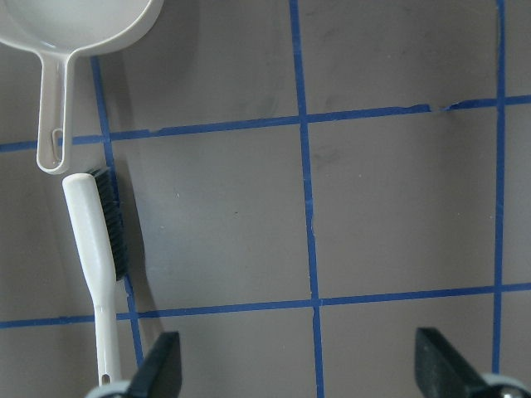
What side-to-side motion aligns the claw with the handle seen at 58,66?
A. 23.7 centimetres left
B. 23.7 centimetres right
A

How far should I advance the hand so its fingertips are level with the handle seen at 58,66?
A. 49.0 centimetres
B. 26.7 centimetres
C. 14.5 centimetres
B

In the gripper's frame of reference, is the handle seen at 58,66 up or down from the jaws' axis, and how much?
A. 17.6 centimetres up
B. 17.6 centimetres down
A

